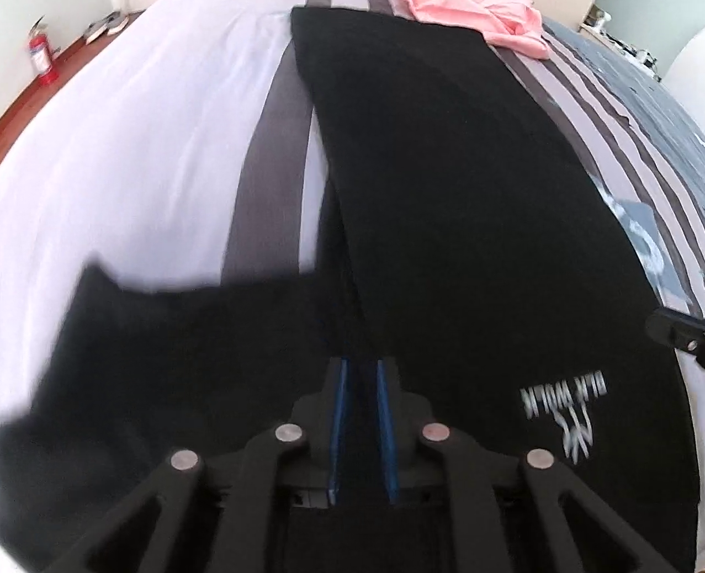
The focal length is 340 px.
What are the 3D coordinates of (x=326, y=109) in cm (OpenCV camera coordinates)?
(-2.1, -13.4, 23.3)

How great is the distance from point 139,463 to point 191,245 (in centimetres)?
12.1

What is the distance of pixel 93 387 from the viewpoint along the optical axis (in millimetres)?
130

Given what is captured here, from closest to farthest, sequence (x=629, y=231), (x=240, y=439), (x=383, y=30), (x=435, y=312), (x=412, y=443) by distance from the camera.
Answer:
(x=412, y=443)
(x=240, y=439)
(x=435, y=312)
(x=629, y=231)
(x=383, y=30)

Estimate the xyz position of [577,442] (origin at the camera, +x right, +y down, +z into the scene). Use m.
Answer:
(0.123, 0.087, 0.143)

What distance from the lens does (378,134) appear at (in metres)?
0.229

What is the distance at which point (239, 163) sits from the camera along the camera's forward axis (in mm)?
209

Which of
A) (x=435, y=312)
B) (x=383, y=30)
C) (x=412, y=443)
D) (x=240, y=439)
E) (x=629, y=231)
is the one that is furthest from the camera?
(x=383, y=30)

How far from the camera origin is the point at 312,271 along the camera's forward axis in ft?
0.577

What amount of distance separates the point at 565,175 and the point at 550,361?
0.635 feet

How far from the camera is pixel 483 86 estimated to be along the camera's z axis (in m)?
0.304

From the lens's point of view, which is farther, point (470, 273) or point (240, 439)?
point (470, 273)

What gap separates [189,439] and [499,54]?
578 millimetres

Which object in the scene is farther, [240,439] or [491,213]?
[491,213]

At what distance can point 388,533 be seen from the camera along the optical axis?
0.125m

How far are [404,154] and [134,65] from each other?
1.101 ft

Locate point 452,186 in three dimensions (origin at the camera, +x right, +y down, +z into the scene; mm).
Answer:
(68, -67, 217)

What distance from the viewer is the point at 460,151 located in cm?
23.8

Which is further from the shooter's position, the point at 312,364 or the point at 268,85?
the point at 268,85

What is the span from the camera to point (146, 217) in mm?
185

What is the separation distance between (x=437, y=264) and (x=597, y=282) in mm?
136

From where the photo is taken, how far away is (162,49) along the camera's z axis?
0.290 meters

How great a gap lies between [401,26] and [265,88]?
243 millimetres
